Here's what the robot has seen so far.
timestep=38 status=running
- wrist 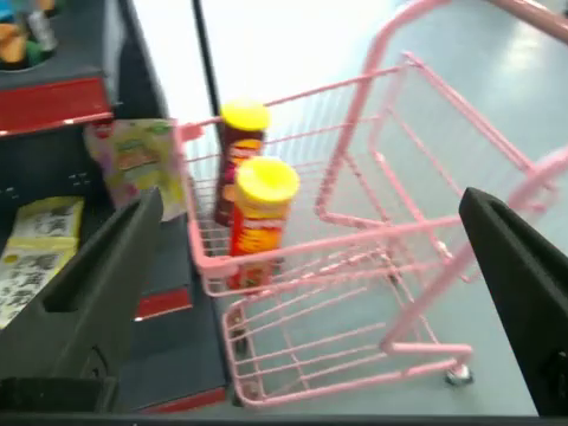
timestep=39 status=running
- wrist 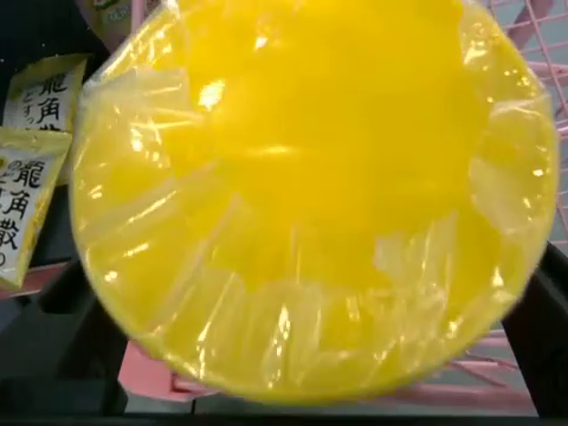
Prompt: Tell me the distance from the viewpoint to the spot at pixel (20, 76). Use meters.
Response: 0.53 m

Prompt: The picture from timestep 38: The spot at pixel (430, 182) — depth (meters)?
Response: 1.61 m

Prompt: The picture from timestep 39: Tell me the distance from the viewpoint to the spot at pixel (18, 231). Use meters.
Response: 0.44 m

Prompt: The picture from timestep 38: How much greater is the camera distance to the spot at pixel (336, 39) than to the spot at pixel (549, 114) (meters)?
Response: 0.42 m

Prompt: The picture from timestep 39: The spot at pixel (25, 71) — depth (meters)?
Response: 0.53 m

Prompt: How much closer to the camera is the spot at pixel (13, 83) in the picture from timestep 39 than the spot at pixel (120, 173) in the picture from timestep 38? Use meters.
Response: 0.19 m

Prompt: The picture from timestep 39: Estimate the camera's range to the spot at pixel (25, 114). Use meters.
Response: 0.50 m

